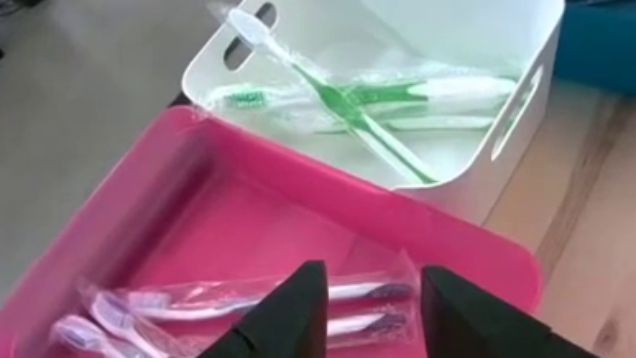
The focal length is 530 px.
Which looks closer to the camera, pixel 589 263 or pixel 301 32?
pixel 589 263

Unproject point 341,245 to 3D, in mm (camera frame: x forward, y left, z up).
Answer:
(324, -14, -41)

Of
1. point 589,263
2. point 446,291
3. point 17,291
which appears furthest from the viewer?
point 17,291

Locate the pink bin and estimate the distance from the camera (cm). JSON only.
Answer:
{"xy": [225, 247], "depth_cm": 35.4}

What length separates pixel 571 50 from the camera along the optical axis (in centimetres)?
30.6

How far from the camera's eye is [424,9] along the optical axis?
0.338 metres

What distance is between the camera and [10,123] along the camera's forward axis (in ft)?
6.844

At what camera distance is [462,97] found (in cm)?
31.0

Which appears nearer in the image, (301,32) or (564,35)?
(564,35)

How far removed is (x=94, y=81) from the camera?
6.699ft

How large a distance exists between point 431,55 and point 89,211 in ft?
0.809

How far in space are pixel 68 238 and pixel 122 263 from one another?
0.044 metres

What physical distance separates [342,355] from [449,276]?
0.677 feet

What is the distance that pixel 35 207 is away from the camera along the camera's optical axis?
1774 millimetres

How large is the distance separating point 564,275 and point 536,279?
0.070 metres

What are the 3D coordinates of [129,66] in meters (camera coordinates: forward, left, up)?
(2.004, 0.705, 0.420)

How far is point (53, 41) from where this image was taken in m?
2.301

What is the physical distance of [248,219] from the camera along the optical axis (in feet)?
1.178
